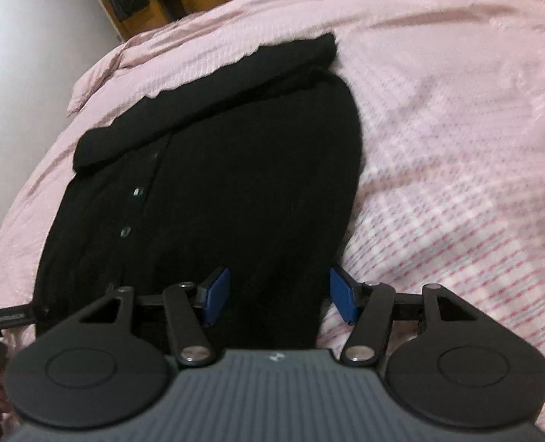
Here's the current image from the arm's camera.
how far between pixel (x=388, y=95) and pixel (x=341, y=214)
Answer in inches. Round it. Use a full sentence.
The distance of pixel (x=388, y=95) from pixel (x=341, y=214) is about 6 inches.
how far between pixel (x=188, y=132) and the bedspread near (x=443, y=124)
Answer in inches. Round it. Use a full sentence.
The distance of pixel (x=188, y=132) from the bedspread near (x=443, y=124) is about 11 inches.
how far between pixel (x=124, y=123) and pixel (x=274, y=127)
Answer in inches. Round it. Use a full sentence.
The distance of pixel (x=124, y=123) from pixel (x=274, y=127) is about 14 inches.
how far between pixel (x=301, y=286) and pixel (x=126, y=168)
Answer in inches. Round it. Use a full sentence.
The distance of pixel (x=301, y=286) from pixel (x=126, y=168) is about 11 inches.
